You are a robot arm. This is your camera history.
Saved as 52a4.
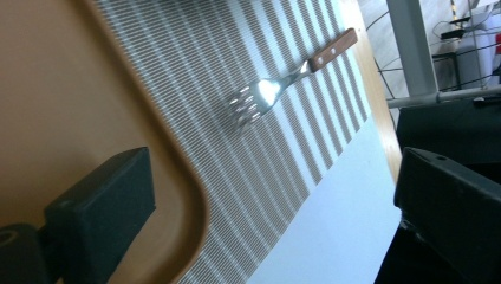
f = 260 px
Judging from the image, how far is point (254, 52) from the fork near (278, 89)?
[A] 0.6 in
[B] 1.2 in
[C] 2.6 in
B
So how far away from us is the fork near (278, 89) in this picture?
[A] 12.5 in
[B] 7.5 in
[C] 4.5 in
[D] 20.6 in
B
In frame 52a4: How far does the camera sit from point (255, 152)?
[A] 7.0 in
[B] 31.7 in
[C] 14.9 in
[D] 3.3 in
A
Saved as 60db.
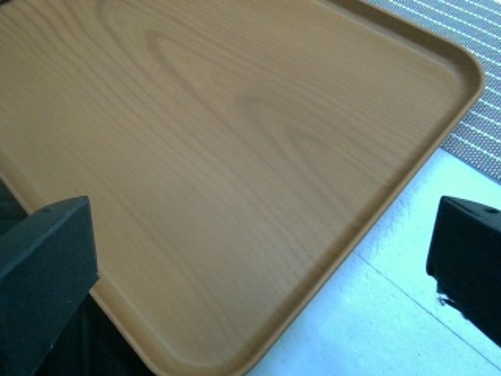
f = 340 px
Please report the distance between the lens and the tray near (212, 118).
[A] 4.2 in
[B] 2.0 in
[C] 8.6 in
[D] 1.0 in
C
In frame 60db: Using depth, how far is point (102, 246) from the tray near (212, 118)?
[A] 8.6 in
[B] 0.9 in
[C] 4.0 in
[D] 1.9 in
C
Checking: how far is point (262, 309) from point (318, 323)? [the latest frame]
1.1 in
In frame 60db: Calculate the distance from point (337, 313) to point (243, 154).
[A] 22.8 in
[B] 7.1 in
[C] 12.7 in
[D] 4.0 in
D
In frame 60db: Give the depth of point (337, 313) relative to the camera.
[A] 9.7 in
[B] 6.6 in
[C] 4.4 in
B
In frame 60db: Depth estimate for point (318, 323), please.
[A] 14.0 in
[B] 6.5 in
B
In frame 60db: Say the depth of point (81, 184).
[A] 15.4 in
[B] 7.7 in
B
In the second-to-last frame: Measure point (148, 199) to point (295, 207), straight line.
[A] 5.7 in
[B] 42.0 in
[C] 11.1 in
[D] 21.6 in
A
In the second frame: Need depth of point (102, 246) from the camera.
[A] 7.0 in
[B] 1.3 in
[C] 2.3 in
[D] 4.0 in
A
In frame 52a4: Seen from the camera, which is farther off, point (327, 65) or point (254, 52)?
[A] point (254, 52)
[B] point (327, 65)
B
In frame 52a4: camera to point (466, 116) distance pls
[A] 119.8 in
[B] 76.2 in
B
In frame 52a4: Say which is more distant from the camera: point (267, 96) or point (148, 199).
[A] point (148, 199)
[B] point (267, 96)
B
